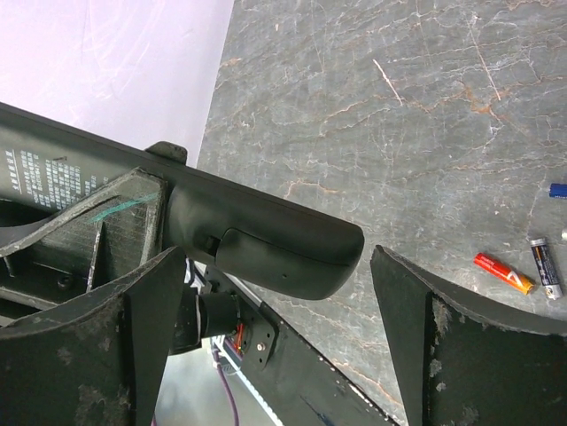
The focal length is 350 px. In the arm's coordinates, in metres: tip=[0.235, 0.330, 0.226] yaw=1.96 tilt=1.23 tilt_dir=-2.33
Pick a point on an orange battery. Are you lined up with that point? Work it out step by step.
Orange battery: at (516, 280)
Spot straight below the gripper: (276, 255)
Error right in the picture ≈ 0.035 m
Error up in the picture ≈ -0.017 m
Picture right, in the arm's axes = (cos(yaw), sin(yaw)) = (cos(1.96), sin(1.96)) = (-0.379, 0.925)
Picture up, in the arm's axes = (-sin(yaw), cos(yaw)) = (-0.925, -0.379)
Move = error right × picture right + error up × picture up = 0.035 × (-0.379, 0.925) + (-0.017) × (-0.925, -0.379) = (0.002, 0.039) m
Target = tip + move = (0.235, 0.330) + (0.002, 0.039) = (0.237, 0.369) m
Distance to move = √(0.002² + 0.039²) = 0.039 m
Lined up (within 0.02 m)? 0.039 ≥ 0.02, so no
